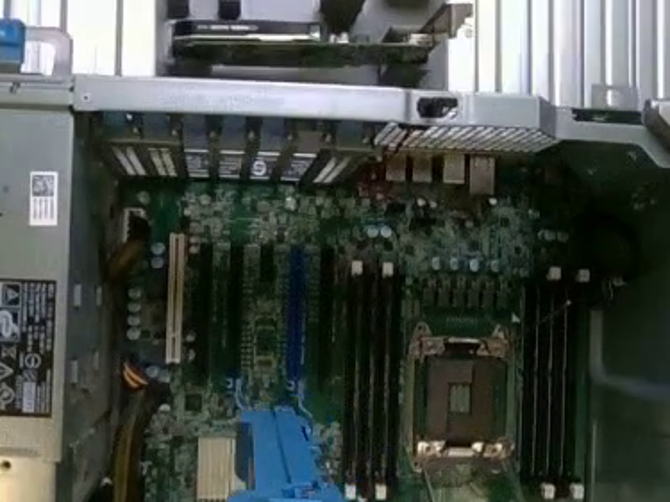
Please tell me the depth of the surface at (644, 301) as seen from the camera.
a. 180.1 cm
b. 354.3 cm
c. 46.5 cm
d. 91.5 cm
c
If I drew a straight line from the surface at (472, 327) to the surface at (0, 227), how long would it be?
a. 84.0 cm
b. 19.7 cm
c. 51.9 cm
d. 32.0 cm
d
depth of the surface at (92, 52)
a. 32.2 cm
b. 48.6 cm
b
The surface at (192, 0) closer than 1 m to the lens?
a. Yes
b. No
a
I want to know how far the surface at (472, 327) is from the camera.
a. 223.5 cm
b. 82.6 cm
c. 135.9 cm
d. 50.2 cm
d
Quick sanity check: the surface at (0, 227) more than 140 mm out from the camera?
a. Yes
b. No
a
